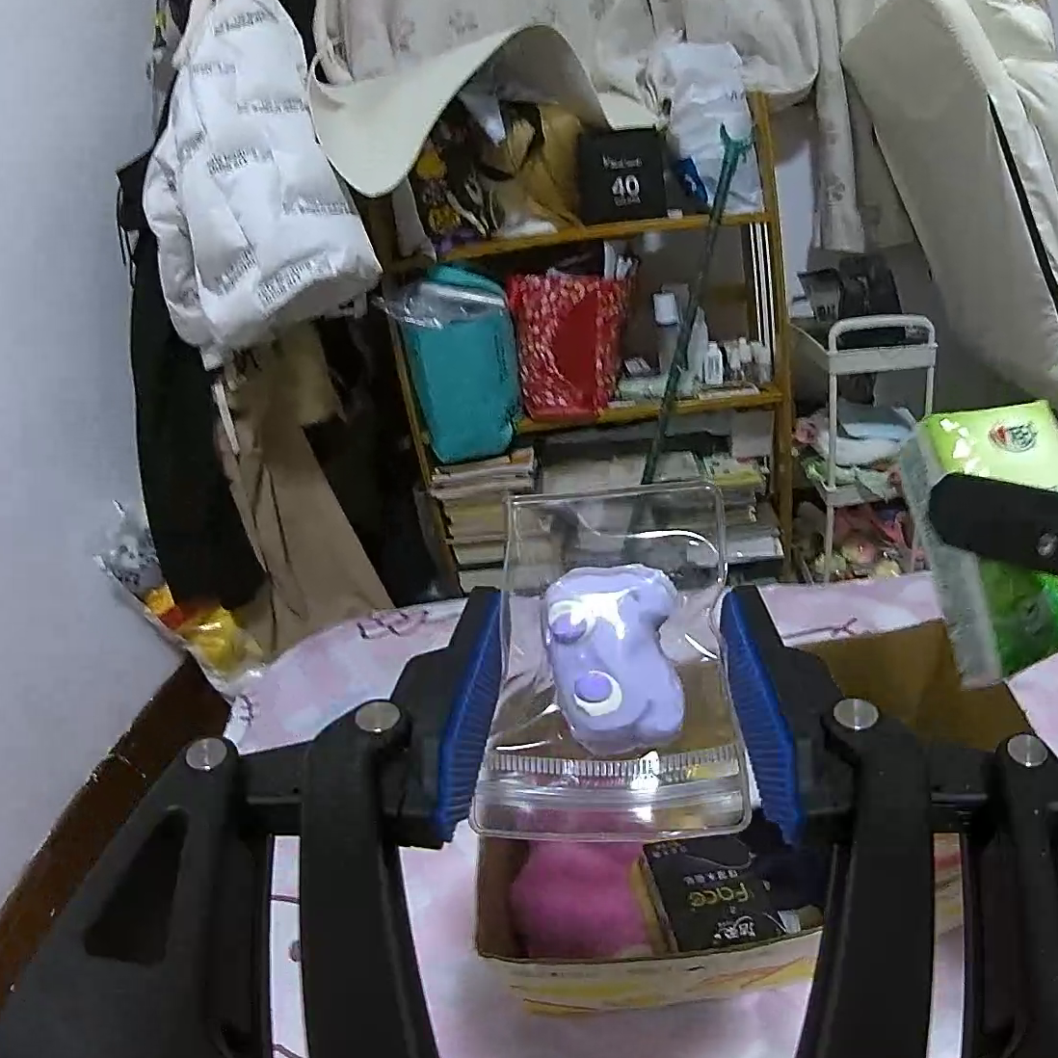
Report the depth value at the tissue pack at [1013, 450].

Looks like 13.7 cm.

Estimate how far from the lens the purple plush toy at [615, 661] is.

I'd estimate 11.6 cm.

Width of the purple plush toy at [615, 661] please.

Somewhere near 2.5 cm.

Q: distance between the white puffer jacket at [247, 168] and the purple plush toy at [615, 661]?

Around 81.1 cm.

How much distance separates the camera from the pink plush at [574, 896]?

It's 19.2 cm away.

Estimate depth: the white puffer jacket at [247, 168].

It's about 61.2 cm away.

